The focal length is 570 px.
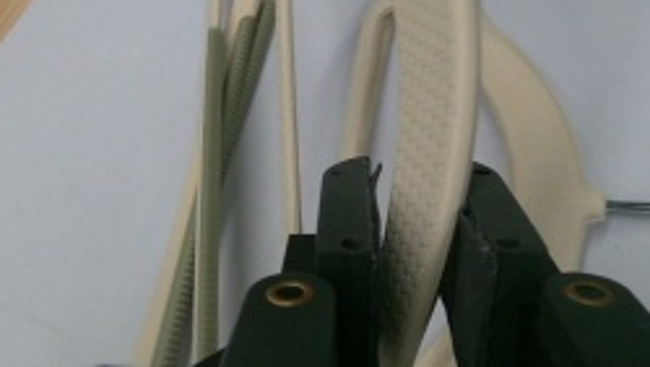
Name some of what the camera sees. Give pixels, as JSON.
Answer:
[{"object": "cream plastic hanger", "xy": [427, 81]}]

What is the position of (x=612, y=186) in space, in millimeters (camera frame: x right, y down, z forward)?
(80, 1, 154)

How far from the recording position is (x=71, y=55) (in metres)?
0.262

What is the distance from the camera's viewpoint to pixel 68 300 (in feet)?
0.684

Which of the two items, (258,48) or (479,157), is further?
(258,48)

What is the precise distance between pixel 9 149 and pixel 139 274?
0.334 ft

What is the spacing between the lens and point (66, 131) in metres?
0.244

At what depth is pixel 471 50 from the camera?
0.078 metres

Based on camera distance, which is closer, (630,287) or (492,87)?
(630,287)

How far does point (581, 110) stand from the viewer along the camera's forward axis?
165 mm

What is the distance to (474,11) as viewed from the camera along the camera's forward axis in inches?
3.04

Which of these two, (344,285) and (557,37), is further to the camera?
(557,37)

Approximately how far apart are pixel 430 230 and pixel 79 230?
174 mm

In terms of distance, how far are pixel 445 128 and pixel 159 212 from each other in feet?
0.494

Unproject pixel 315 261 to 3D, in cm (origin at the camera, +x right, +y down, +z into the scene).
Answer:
(-0.1, 1.1, 8.0)

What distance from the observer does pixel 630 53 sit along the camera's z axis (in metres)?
0.166

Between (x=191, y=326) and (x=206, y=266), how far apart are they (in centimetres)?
2.0

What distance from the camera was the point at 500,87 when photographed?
0.569 ft
